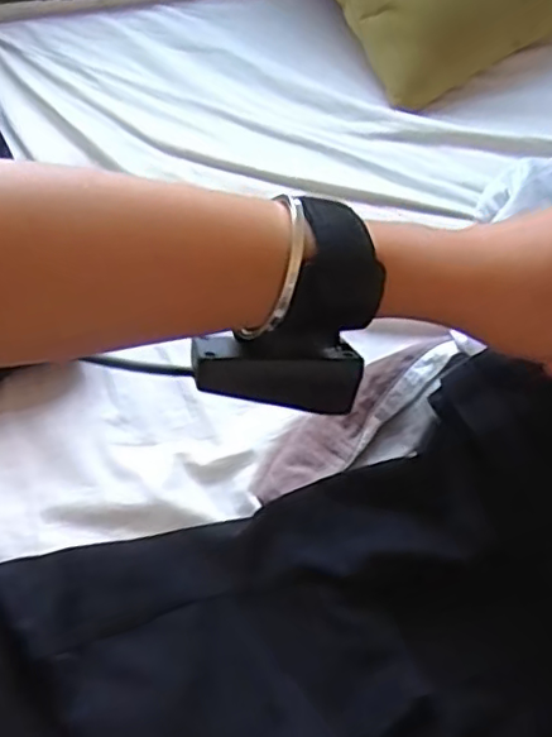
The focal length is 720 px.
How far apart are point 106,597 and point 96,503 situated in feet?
0.21

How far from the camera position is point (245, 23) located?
77.1 centimetres

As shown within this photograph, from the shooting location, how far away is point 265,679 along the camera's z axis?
42.8 cm

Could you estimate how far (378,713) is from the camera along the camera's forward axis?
424 mm

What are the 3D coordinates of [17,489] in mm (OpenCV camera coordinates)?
(-174, 80, 474)

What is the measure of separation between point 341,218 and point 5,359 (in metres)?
0.13

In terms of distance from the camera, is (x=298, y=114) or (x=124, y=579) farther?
(x=298, y=114)

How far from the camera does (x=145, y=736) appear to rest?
0.40m

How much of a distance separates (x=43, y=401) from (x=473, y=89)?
54.4 centimetres

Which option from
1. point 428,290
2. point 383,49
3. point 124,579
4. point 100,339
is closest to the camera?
point 100,339

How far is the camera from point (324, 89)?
0.72 meters

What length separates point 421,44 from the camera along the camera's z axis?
0.72 metres

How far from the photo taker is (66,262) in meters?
0.21

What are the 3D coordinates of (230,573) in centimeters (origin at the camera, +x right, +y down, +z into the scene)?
(-3.0, 12.6, 45.5)

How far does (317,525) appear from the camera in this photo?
467 millimetres

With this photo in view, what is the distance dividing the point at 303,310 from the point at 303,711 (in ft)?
0.87

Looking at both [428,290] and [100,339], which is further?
[428,290]

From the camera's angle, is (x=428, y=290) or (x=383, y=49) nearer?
(x=428, y=290)

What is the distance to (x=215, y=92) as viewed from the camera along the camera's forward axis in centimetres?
71.1

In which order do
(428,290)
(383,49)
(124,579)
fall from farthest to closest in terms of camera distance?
(383,49) > (124,579) > (428,290)

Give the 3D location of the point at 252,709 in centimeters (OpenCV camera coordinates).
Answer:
(-1.5, 19.0, 41.7)

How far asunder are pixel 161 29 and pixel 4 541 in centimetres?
56.5
